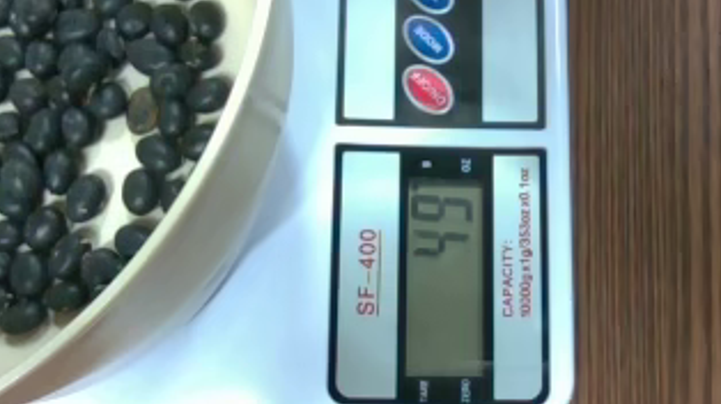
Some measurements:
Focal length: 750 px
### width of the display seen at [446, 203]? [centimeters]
2.0 cm.

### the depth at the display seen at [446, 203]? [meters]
0.196 m.

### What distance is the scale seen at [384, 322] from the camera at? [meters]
0.191 m.

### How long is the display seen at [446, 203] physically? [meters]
0.052 m.

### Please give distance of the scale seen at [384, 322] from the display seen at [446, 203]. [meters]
0.035 m.

